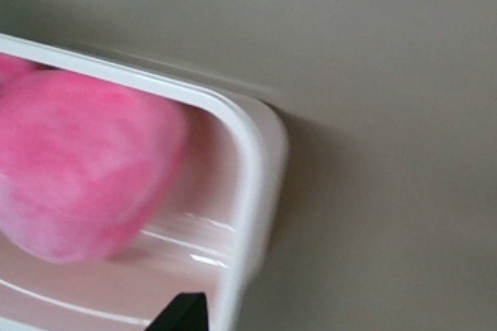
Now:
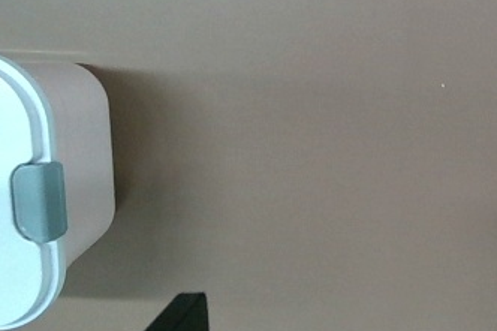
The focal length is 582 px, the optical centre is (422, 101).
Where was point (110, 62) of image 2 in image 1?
[296, 103]
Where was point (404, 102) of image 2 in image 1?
out of view
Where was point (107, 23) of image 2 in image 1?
[304, 64]
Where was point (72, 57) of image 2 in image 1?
[258, 93]
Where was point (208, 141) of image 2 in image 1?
[375, 208]
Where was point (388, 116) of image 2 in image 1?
out of view
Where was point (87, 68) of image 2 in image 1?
[271, 104]
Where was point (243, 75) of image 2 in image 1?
[430, 149]
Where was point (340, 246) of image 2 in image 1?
out of view
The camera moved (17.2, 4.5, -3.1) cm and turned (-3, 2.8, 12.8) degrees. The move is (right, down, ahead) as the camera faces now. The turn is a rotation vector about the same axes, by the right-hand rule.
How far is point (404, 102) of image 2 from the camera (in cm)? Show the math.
Match in image 1: out of view, so can't triangulate
Depth ≈ 59.9 cm
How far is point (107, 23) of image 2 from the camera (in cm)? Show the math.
Match in image 1: (304, 64)
Lens distortion: small
Corrected for the turn = (304, 64) rotated by (3, -2.8, -12.8) degrees = (265, 64)
Shift in x = 265 - 107 = 158 px
Pixels from centre = 265 - 422 = -157 px
Depth = (focal length * move right - pixels from centre * move ahead) / shift = (582 * 17.2 - (-157) * (-3.1)) / 158 = (10010.4 - 486.7) / 158 = 9523.7 / 158 = 60.3 cm
